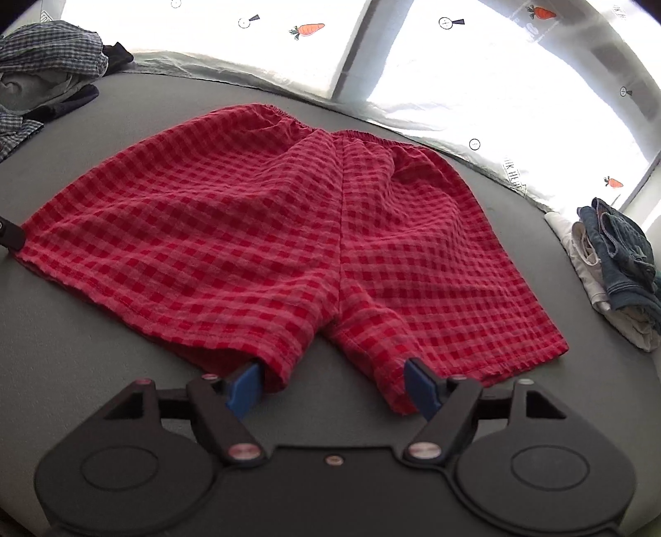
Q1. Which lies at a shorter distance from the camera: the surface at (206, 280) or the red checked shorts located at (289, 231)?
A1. surface at (206, 280)

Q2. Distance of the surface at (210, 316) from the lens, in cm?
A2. 17.5

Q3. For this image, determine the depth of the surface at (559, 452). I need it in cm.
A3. 4.5

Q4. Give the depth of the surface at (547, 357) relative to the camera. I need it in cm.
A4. 26.9

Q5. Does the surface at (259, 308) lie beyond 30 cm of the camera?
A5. no

